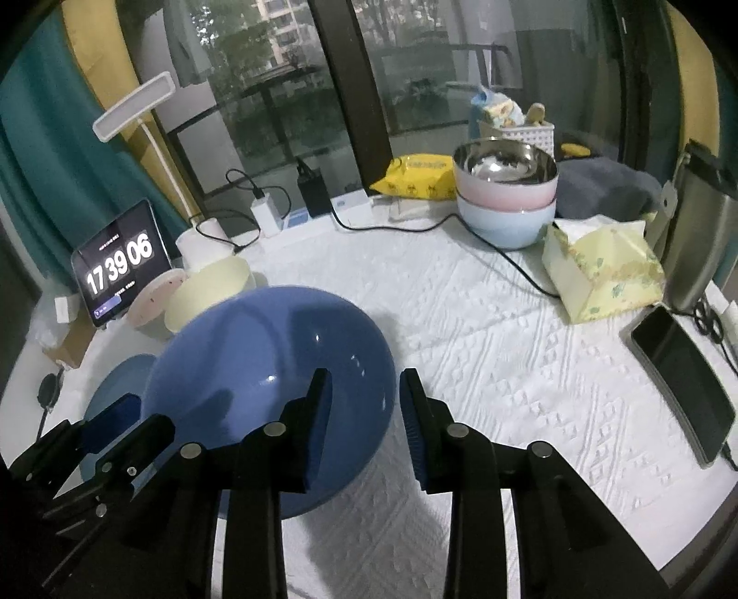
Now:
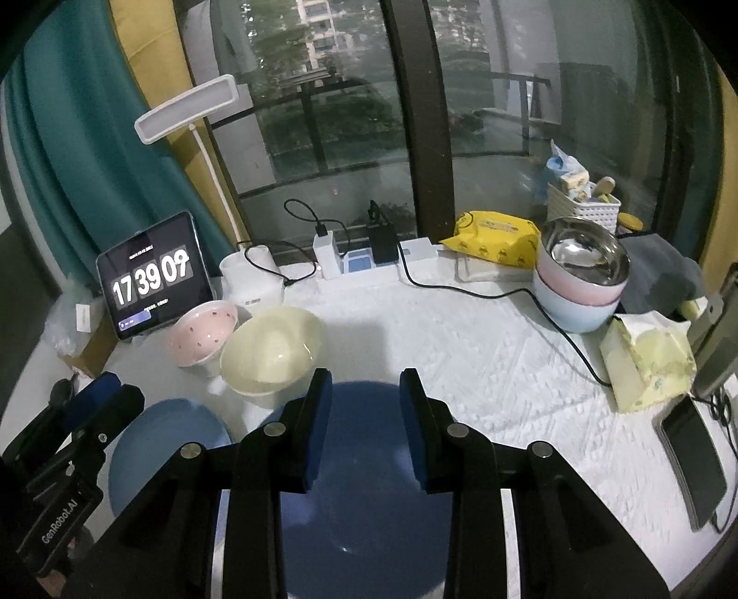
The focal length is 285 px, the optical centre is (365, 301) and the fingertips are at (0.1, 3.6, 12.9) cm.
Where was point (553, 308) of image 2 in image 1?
[481, 225]
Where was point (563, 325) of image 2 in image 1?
[497, 241]
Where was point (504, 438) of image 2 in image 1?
[432, 357]
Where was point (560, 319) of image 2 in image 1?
[491, 235]
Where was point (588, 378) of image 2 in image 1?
[532, 292]
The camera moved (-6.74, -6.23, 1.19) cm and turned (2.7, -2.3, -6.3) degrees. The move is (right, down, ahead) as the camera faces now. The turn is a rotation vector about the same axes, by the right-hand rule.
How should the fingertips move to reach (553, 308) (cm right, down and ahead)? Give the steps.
Same point in image 1: (481, 225)
Lens distortion: too large to triangulate
Depth ≈ 25.9 cm
Right of the camera ≈ 20.3 cm
Down from the camera ≈ 0.8 cm
From the fingertips = (right, down, depth) − fingertips = (20.3, 0.8, 25.9) − (0.1, 3.6, 12.9) = (20.2, -2.8, 13.0) cm
Is that point where the fingertips would close? no
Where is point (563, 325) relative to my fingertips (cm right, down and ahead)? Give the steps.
Same point in image 1: (497, 241)
Lens distortion: too large to triangulate
Depth ≈ 25.9 cm
Right of the camera ≈ 22.0 cm
Down from the camera ≈ 2.7 cm
From the fingertips = (right, down, depth) − fingertips = (22.0, 2.7, 25.9) − (0.1, 3.6, 12.9) = (21.9, -0.9, 13.0) cm
Is that point where the fingertips would close? no
